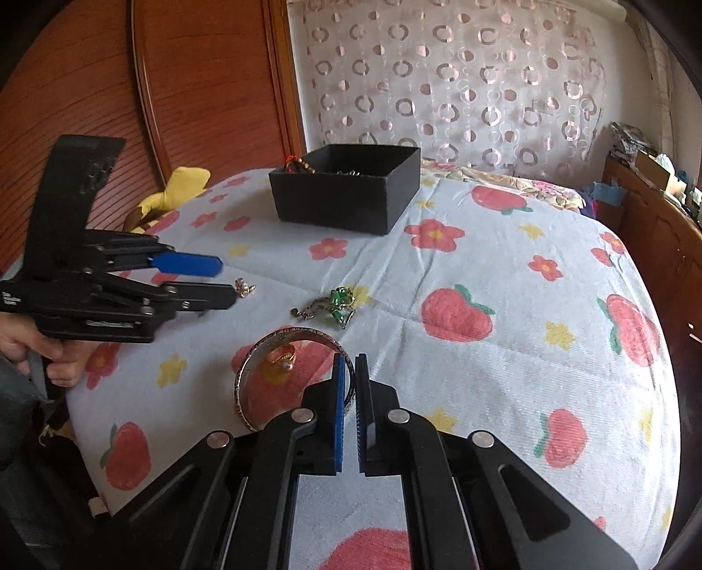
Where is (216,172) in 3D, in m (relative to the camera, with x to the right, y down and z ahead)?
(-0.540, -0.498, 0.916)

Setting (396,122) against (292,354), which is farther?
(396,122)

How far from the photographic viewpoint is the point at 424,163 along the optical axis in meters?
1.229

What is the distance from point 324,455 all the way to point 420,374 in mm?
84

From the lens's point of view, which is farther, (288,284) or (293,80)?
(293,80)

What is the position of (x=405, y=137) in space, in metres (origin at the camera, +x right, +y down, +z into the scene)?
(0.432, -1.222, 1.807)

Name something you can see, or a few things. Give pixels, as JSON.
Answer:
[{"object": "silver bangle", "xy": [246, 386]}]

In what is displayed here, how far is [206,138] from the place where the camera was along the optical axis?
81.2cm

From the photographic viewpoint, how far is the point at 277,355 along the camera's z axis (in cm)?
15.5

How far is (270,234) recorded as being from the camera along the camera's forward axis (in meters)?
0.269

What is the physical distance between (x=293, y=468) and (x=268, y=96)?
1425mm

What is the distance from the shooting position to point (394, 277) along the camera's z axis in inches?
7.85

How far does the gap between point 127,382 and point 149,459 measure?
0.071m

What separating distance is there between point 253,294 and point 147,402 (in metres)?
0.118

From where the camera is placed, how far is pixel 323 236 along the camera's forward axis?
25.4 cm

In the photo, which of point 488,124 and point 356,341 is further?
point 488,124

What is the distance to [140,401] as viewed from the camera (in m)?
0.134

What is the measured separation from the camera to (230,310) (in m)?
0.192
